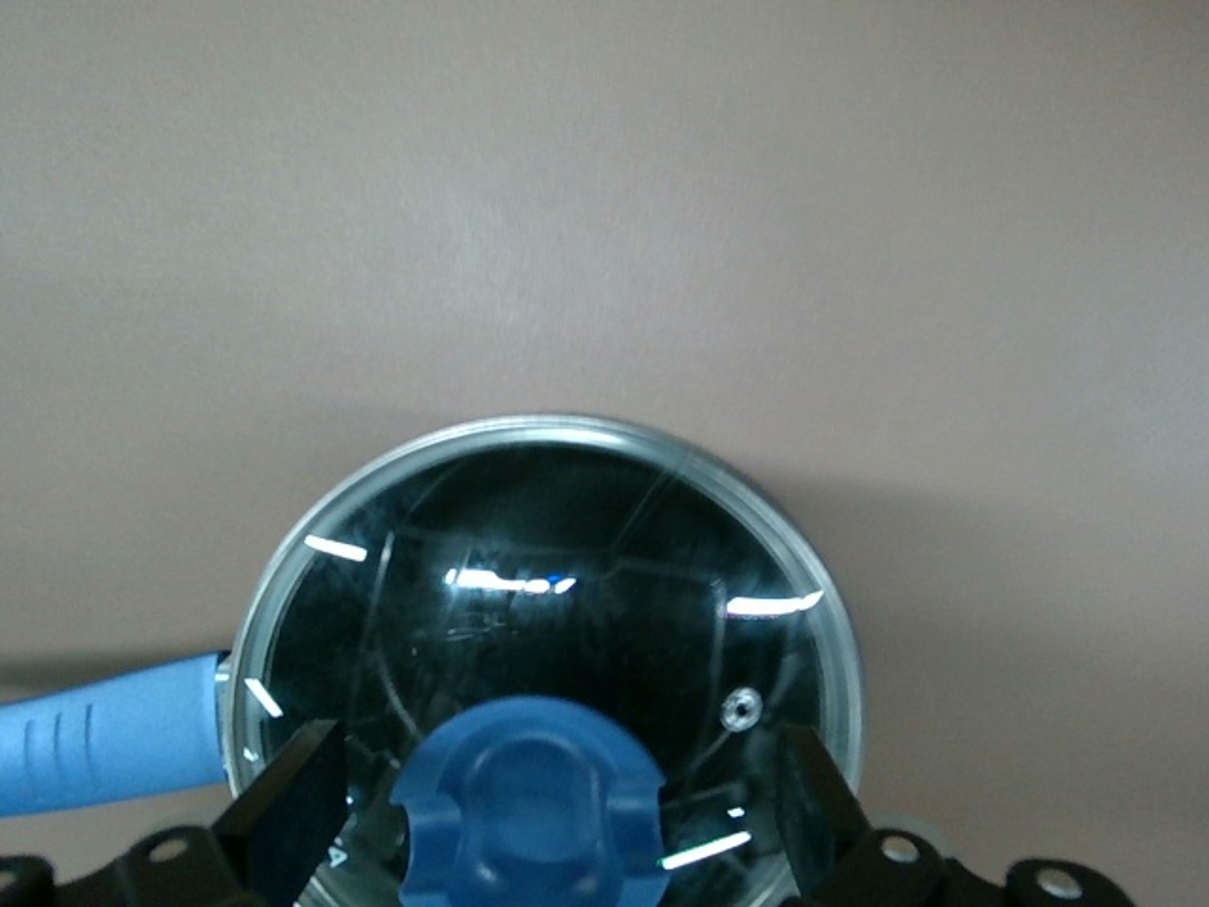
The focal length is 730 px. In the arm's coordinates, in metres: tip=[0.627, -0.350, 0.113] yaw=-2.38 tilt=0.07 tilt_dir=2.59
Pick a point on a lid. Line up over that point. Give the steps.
Lid: pixel (573, 558)
Going straight down, the gripper lands at: (564, 738)
Error right in the image ≈ 0.000 m
Error up in the image ≈ 0.025 m
Image right, in the arm's axes = (cos(yaw), sin(yaw)) = (cos(-2.38), sin(-2.38)) = (-0.724, -0.690)
Image up, in the arm's axes = (-sin(yaw), cos(yaw)) = (0.690, -0.724)
Move = error right × image right + error up × image up = 0.000 × (-0.724, -0.690) + 0.025 × (0.690, -0.724) = (0.017, -0.018) m
Target = tip + move = (0.627, -0.350) + (0.017, -0.018) = (0.644, -0.368) m
Distance to move = √(0.017² + (-0.018)²) = 0.025 m
Lined up already (within 0.02 m)? 0.025 ≥ 0.02, so no
